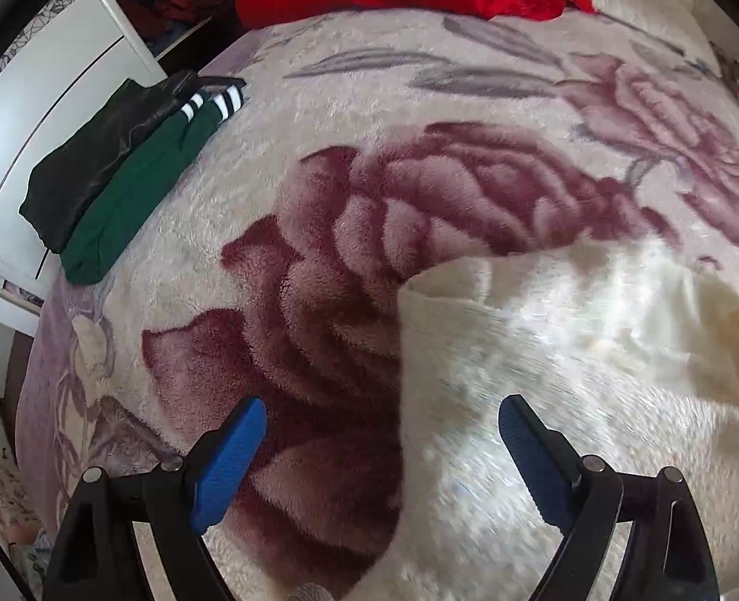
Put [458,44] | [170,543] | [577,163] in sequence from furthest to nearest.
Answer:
[458,44] → [577,163] → [170,543]

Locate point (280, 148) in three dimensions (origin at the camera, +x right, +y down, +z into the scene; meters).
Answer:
(-0.116, -0.196, 0.365)

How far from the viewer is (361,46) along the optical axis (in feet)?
1.468

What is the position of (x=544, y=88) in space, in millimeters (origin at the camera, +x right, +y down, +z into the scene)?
(258, -323, 346)

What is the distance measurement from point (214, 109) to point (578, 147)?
498 millimetres

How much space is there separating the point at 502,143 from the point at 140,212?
46.1 cm

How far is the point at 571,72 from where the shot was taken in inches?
14.14

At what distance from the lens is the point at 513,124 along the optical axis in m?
0.321

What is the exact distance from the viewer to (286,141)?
0.369 meters

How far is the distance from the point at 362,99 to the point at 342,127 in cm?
6.8

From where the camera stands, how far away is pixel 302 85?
0.420 m

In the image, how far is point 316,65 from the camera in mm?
443

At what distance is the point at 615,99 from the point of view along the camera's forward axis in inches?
12.79

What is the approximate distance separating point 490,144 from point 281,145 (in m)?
0.257

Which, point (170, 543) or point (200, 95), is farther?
point (200, 95)

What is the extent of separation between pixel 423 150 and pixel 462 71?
21.0cm

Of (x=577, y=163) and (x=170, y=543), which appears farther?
(x=577, y=163)

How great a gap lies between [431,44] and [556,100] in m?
0.247

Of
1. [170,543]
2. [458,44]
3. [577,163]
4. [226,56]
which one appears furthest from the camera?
[226,56]

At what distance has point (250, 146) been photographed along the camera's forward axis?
1.247 ft

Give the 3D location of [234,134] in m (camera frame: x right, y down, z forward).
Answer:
(-0.203, -0.248, 0.399)

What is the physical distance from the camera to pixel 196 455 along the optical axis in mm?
74
